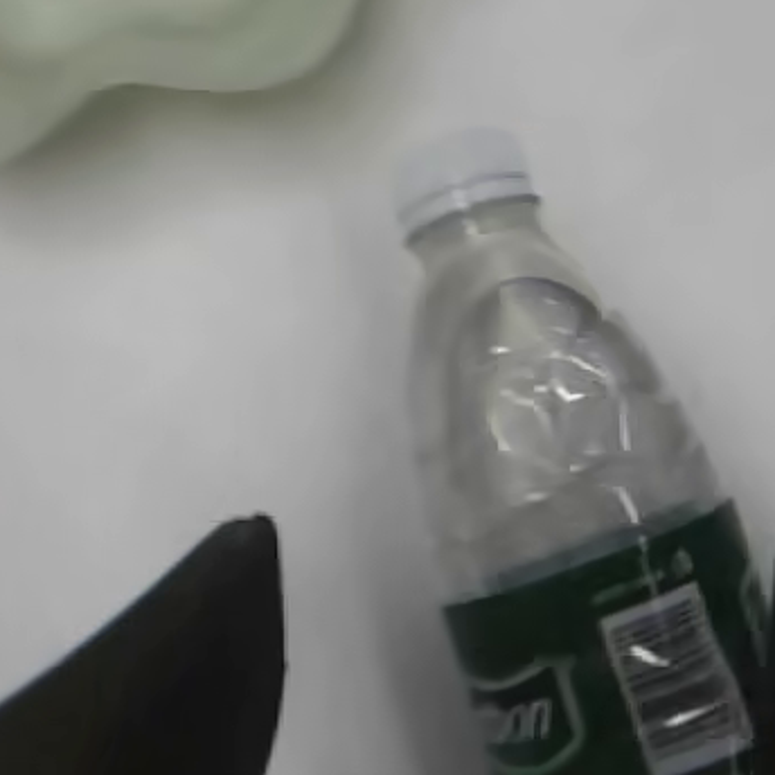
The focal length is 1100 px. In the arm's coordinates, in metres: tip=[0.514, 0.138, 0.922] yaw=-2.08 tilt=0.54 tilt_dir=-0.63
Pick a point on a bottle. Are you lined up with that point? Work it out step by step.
Bottle: pixel (600, 584)
Spot straight below the gripper: (470, 543)
Offset right in the picture ≈ 0.025 m
Offset up in the picture ≈ -0.006 m
Picture right, in the arm's axes = (cos(yaw), sin(yaw)) = (cos(-2.08), sin(-2.08)) = (-0.487, -0.873)
Picture up, in the arm's axes = (-sin(yaw), cos(yaw)) = (0.873, -0.487)
Move = offset right * picture right + offset up * picture up = 0.025 * (-0.487, -0.873) + (-0.006) * (0.873, -0.487) = (-0.017, -0.019) m
Goal = tip + move = (0.514, 0.138) + (-0.017, -0.019) = (0.497, 0.119) m
Length of the move = sqrt((-0.017)^2 + (-0.019)^2) = 0.025 m
Lined up (within 0.02 m)? 0.025 >= 0.02, so no
